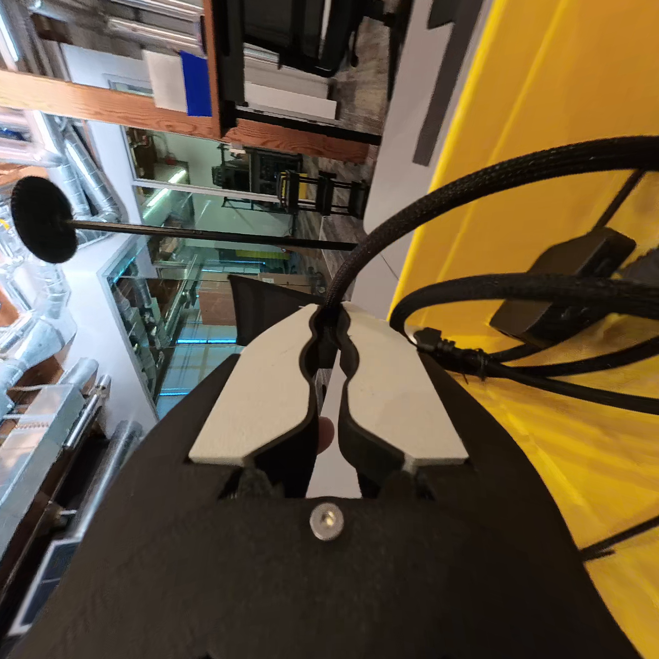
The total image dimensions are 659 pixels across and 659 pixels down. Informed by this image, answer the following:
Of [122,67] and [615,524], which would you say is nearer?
[615,524]

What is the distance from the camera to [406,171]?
0.390m

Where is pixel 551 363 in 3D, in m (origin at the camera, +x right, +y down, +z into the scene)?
(0.142, 0.022, 0.176)

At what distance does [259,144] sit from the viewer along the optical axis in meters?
2.206

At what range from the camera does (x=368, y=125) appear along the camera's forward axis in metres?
2.391

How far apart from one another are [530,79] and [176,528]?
0.663 feet

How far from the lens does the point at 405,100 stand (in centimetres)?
39.3

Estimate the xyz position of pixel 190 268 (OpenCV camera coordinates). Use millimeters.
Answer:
(-2357, -1040, 4694)

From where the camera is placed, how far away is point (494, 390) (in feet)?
0.585

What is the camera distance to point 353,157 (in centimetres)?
237.3

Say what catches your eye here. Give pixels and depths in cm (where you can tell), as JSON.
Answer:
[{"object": "small black box", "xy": [549, 320], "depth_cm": 15.4}, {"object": "black braided HDMI cable", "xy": [463, 185]}, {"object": "yellow bin", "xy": [535, 89], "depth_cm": 12.6}]

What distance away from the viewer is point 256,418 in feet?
0.236

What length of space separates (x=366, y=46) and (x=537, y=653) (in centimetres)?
350.4

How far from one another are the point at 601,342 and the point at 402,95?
1.398 feet

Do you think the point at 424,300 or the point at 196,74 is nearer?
the point at 424,300

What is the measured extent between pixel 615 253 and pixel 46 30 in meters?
4.707

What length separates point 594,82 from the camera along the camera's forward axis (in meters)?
0.126

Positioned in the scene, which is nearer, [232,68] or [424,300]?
[424,300]
